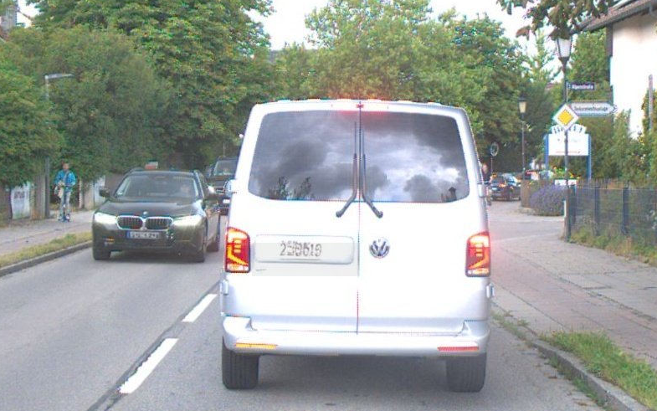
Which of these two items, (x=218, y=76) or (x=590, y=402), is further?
(x=218, y=76)

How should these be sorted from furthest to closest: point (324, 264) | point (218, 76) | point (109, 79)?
point (218, 76)
point (109, 79)
point (324, 264)

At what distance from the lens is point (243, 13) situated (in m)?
59.8

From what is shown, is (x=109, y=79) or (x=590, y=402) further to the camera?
(x=109, y=79)

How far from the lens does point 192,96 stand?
56533mm

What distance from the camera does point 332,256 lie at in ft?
28.8

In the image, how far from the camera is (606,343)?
1065 centimetres

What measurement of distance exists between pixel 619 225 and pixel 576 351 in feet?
44.0

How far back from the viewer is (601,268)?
2020cm

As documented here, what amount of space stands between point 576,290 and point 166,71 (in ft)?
132

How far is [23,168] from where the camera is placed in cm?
3286

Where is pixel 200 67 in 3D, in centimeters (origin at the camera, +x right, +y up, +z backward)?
(-533, 547, -5627)

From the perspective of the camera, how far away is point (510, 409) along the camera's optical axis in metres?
8.76

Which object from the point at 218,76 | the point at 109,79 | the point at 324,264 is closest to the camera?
the point at 324,264

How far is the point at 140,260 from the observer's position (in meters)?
22.6

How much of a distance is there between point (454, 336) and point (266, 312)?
4.01 ft

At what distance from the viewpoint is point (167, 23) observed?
56855mm

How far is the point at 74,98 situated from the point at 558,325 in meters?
32.0

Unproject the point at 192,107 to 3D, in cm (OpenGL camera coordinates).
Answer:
(-574, 395, -5705)

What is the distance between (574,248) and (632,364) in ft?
49.8

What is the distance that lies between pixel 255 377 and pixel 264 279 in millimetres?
645

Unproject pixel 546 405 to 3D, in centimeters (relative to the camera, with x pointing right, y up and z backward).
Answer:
(143, -125, -886)
